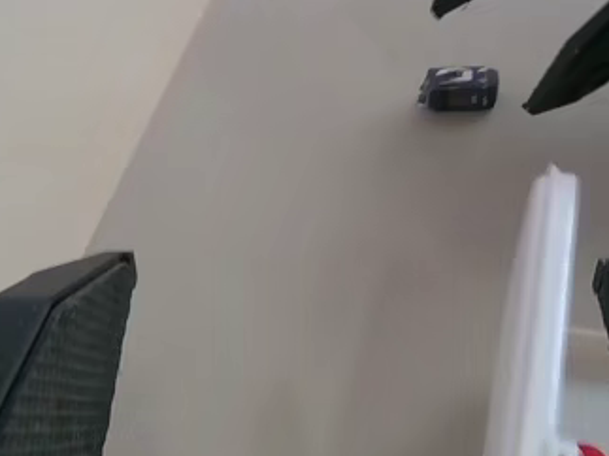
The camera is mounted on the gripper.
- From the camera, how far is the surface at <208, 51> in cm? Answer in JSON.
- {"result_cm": 42.1}
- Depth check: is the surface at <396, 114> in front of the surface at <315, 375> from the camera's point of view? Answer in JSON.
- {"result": false}
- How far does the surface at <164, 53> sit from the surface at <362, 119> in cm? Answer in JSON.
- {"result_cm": 13.4}
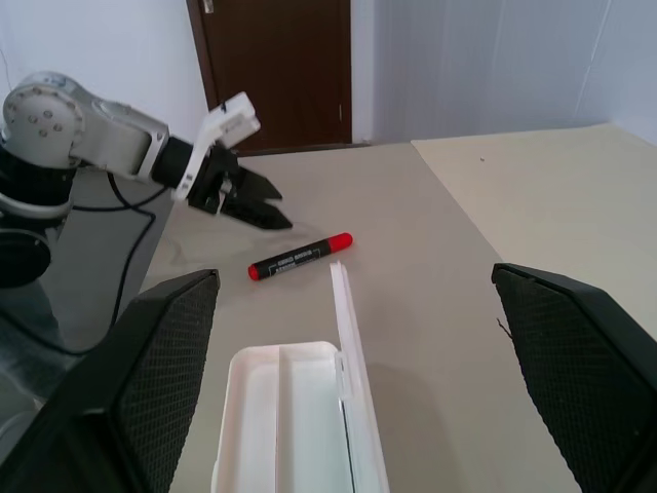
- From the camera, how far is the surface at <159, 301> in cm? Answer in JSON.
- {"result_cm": 7.3}
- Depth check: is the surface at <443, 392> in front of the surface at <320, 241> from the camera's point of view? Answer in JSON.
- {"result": true}
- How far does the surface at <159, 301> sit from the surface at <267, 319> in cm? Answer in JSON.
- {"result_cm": 28.9}
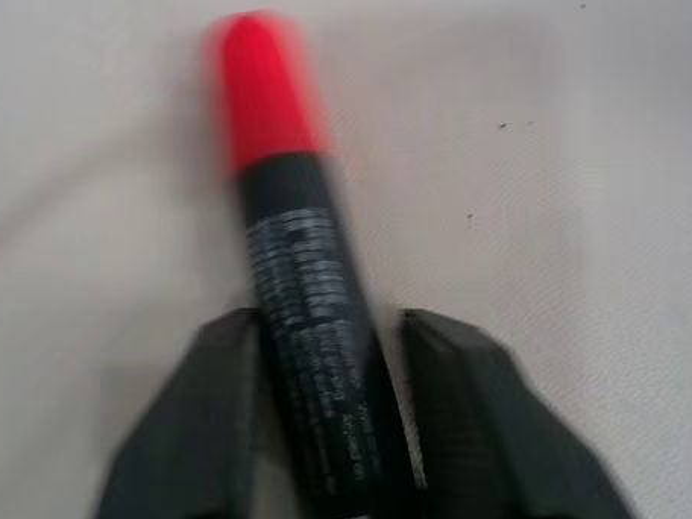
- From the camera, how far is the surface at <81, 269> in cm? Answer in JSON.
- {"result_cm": 9.8}
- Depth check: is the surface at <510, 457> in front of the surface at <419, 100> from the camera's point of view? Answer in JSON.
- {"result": true}
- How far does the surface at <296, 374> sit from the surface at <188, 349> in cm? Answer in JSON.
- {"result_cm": 1.7}
